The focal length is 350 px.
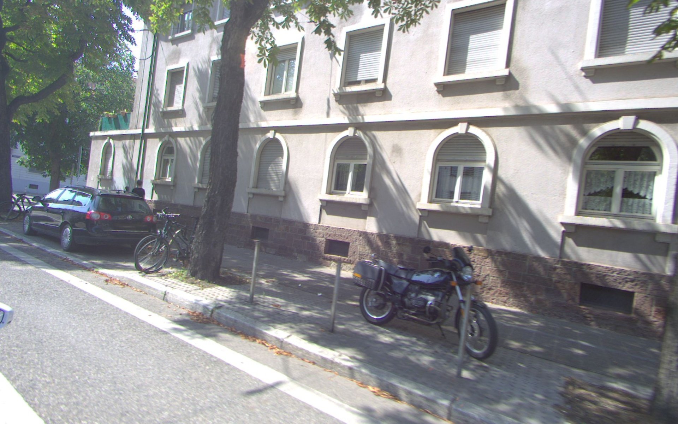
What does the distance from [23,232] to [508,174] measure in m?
13.0

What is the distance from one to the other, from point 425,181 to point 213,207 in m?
4.96

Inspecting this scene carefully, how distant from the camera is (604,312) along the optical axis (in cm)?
648

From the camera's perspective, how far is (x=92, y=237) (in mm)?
7814

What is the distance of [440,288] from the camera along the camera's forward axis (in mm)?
4646

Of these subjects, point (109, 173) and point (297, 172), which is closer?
point (297, 172)

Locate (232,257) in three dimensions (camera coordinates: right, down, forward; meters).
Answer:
(-2.93, 0.94, 9.46)

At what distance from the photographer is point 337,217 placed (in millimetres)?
9918

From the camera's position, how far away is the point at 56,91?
588 inches

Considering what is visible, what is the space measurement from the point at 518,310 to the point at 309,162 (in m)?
6.69

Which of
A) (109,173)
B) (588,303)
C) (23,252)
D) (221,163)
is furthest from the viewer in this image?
(109,173)

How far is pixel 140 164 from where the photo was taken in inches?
624

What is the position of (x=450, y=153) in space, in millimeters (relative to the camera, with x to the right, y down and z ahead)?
(2640, -1587, 8405)

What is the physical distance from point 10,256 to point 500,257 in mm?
9950

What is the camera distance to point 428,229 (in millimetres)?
8477

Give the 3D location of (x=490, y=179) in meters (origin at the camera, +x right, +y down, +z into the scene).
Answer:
(3.31, -0.90, 7.70)

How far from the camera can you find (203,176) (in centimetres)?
1349

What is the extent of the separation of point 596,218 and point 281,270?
6.63 meters

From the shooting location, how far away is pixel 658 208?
6375mm

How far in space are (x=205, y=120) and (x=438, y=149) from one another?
931cm

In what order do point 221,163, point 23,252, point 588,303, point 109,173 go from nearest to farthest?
point 221,163, point 588,303, point 23,252, point 109,173

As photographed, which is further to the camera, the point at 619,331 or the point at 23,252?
the point at 23,252

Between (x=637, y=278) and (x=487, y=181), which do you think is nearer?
(x=637, y=278)
